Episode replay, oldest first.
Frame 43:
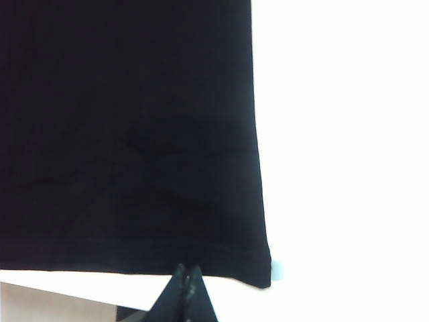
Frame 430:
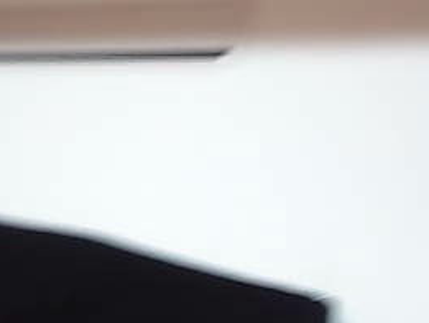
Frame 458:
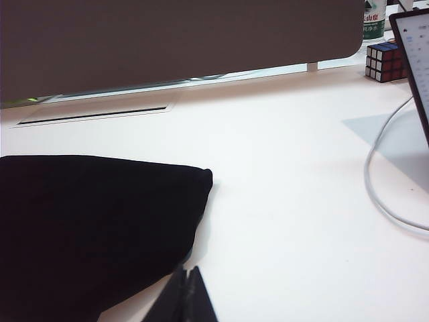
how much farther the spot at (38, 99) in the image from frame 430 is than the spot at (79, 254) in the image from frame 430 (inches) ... 8
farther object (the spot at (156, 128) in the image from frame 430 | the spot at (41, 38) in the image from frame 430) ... spot at (41, 38) in the image from frame 430
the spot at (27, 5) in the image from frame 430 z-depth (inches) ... 35
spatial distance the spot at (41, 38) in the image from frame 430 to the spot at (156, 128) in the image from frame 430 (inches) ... 9
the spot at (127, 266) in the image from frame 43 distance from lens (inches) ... 9
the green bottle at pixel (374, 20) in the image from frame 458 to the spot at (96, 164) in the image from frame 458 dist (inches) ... 29
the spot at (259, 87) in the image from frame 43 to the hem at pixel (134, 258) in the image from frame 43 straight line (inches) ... 6
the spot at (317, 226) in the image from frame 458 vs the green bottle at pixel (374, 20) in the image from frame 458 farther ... green bottle at pixel (374, 20) in the image from frame 458
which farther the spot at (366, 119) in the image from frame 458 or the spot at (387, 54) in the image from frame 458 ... spot at (387, 54) in the image from frame 458
